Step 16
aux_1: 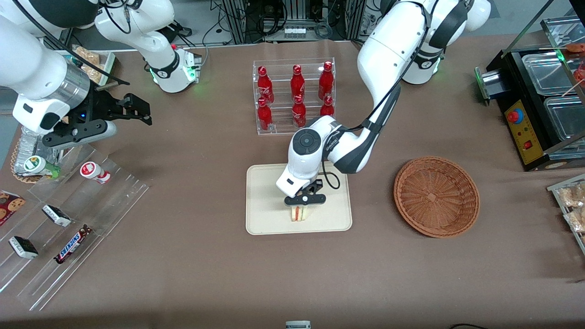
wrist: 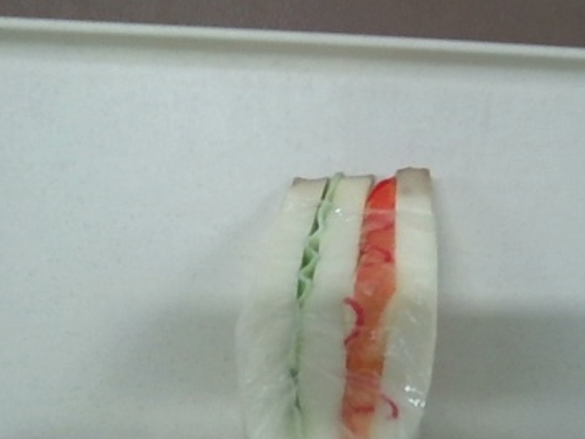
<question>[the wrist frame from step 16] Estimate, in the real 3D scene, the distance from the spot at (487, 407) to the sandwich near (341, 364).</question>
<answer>Around 7.9 cm, point to point.</answer>
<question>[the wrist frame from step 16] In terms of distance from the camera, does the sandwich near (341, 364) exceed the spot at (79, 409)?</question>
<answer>No.</answer>
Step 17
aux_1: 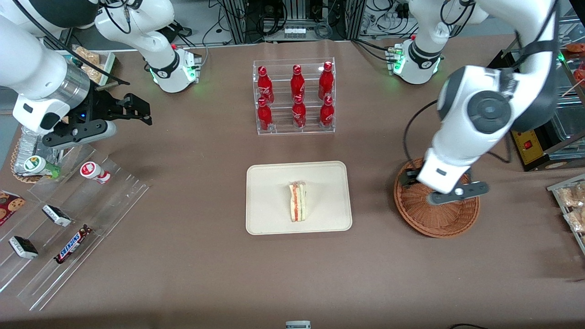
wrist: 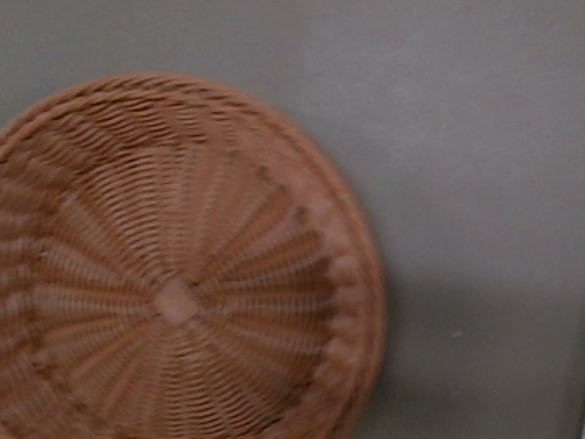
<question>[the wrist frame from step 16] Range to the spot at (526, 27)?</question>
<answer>That's 21.1 cm.</answer>
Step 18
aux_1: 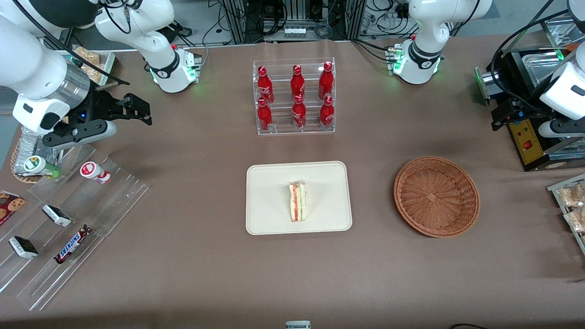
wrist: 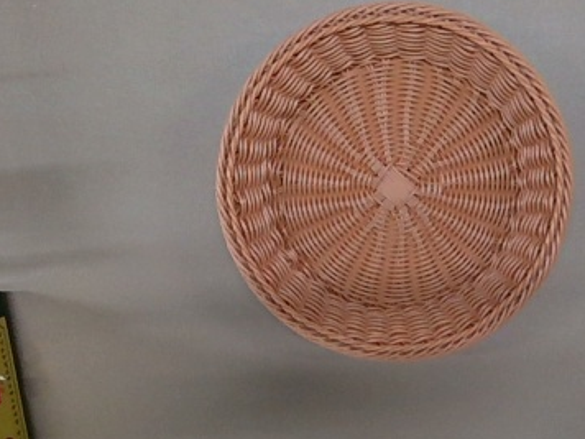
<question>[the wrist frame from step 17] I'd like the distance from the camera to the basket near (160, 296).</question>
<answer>45.9 cm, roughly.</answer>
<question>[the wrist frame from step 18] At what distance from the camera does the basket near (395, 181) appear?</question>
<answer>56.5 cm, roughly.</answer>
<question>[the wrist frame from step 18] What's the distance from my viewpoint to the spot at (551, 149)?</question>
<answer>It's 50.5 cm away.</answer>
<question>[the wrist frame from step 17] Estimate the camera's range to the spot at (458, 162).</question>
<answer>Somewhere near 42.7 cm.</answer>
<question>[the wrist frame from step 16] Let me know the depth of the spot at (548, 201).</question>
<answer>The spot at (548, 201) sits about 20.8 cm away.</answer>
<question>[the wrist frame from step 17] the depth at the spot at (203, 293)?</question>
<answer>The depth is 45.2 cm.</answer>
